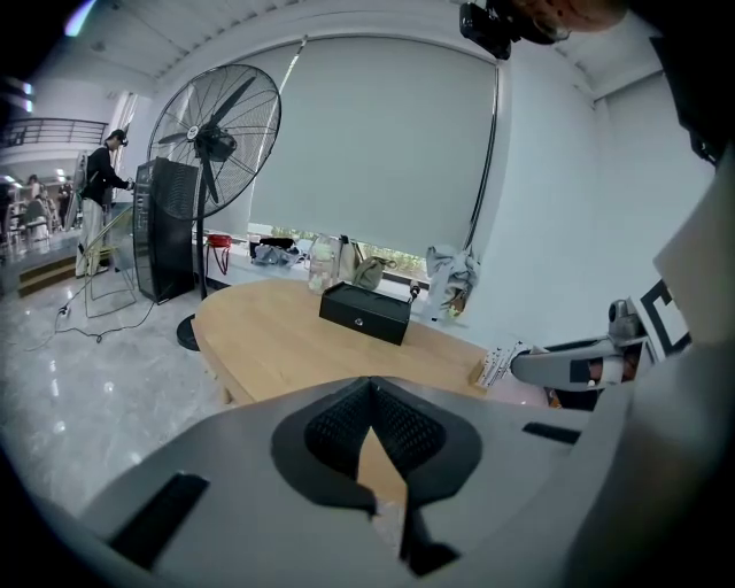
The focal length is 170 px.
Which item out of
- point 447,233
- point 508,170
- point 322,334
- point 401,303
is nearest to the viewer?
point 322,334

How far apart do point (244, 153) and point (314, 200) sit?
0.635 metres

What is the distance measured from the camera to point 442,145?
36.28 inches

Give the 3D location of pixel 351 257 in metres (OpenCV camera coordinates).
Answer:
(-0.103, -0.223, 1.028)

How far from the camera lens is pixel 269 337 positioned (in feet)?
1.155

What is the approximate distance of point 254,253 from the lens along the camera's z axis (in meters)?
1.091

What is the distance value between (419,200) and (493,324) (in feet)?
3.296

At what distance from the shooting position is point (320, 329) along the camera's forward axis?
0.431 meters

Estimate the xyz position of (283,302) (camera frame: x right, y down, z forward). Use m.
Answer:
(-0.268, 0.025, 0.509)

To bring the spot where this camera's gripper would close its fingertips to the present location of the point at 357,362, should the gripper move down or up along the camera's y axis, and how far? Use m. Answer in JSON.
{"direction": "down", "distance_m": 0.089}

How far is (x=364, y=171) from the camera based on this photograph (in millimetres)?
1040

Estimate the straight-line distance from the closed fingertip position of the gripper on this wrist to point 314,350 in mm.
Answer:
280

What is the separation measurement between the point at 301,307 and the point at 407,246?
3.041 ft

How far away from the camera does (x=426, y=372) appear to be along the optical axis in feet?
1.183

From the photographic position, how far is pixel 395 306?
1.654ft

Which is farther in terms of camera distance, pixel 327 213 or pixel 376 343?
pixel 327 213

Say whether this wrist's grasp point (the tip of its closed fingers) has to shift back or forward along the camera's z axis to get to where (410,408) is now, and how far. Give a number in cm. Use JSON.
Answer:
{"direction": "back", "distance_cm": 3.6}

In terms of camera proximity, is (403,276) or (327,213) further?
(403,276)

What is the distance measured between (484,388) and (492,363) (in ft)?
0.207

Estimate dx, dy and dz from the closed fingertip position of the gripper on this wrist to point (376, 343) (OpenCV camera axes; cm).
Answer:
(0.9, 7.0, 31.6)

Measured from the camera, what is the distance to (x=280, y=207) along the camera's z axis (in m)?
1.162

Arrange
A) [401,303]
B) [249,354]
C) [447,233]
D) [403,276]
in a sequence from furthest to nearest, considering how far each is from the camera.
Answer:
[403,276]
[447,233]
[401,303]
[249,354]

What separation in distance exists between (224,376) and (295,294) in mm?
372

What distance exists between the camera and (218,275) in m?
1.197

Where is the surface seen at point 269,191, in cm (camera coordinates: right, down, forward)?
(-77.5, -80.6, 112.2)

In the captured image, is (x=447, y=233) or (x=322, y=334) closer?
(x=322, y=334)

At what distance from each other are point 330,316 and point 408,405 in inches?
16.38
